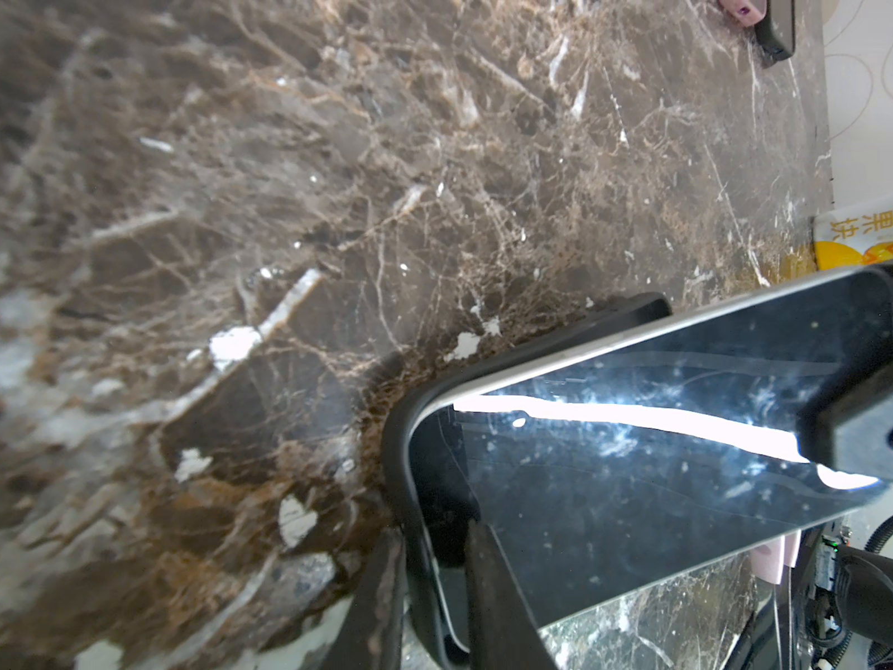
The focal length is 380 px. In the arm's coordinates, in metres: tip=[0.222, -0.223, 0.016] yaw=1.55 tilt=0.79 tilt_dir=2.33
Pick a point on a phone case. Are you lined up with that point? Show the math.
Phone case: pixel (397, 441)
Where the gripper would land if lowered straight down: (432, 552)
Gap right in the image ≈ -0.012 m
Gap up in the image ≈ 0.027 m
Image right, in the arm's axes = (cos(yaw), sin(yaw)) = (cos(1.55), sin(1.55)) = (0.021, 1.000)
Image up, in the arm's axes = (-sin(yaw), cos(yaw)) = (-1.000, 0.021)
Move = gap right × image right + gap up × image up = -0.012 × (0.021, 1.000) + 0.027 × (-1.000, 0.021) = (-0.027, -0.011) m
New position = tip + move = (0.222, -0.223) + (-0.027, -0.011) = (0.195, -0.234) m
Distance to move = √((-0.027)² + (-0.011)²) = 0.029 m
Lined up (within 0.02 m)? 0.029 ≥ 0.02, so no
